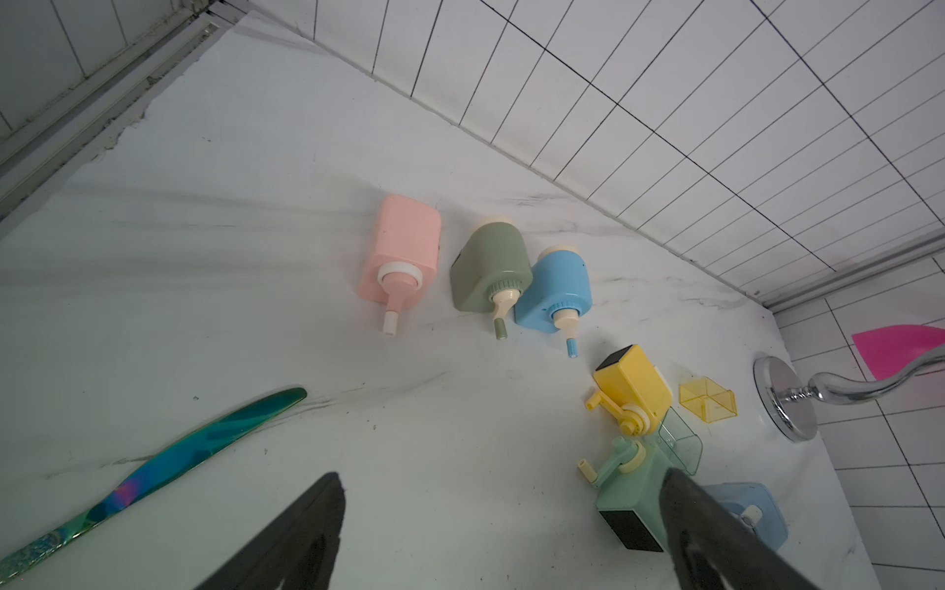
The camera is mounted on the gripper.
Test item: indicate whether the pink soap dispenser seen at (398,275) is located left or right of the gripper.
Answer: Left
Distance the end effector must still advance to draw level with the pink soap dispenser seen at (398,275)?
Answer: 175mm
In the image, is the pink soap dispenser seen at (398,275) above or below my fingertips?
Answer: Above
